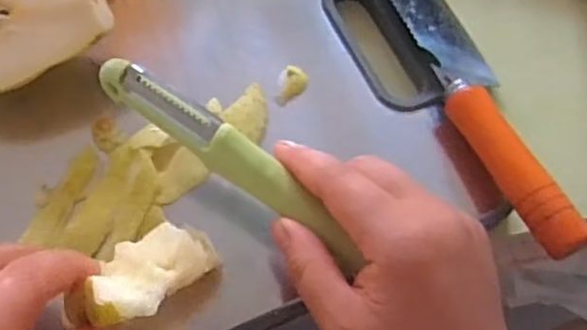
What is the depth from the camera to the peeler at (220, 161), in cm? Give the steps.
Edge pixels: (104, 63), (363, 259)
Real span across the line of sight ≈ 15.3 cm
Apparent span = √((363 − 104)² + (259 − 63)²) = 325 px
Focal length ≈ 680 px
Distance from the camera = focal length × real span ÷ apparent span = 680 × 15.3 ÷ 325 = 32.0 cm
